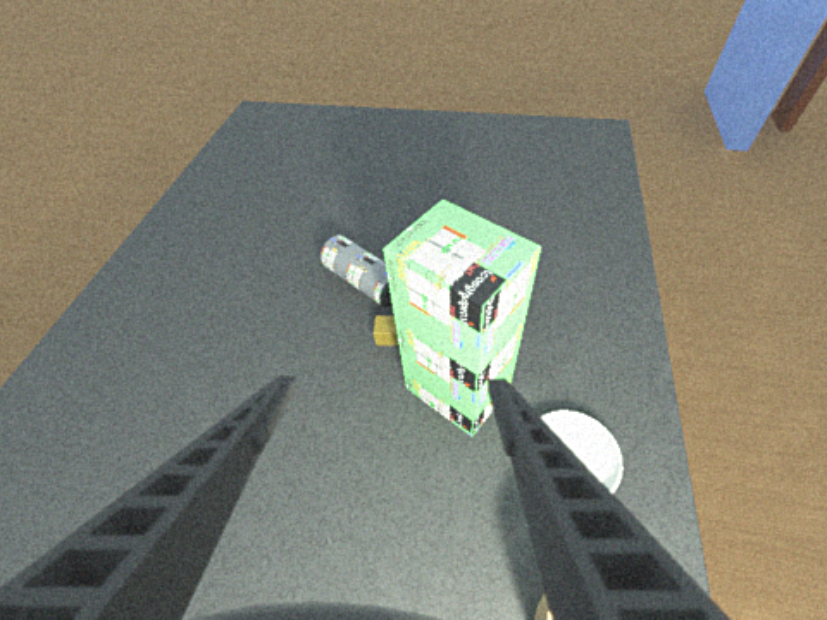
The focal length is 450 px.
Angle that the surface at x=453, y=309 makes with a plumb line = 0 degrees
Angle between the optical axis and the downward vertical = 38 degrees
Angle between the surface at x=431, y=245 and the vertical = 90 degrees
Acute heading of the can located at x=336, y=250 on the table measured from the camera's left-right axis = 42 degrees
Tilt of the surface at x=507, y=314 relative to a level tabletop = 90 degrees
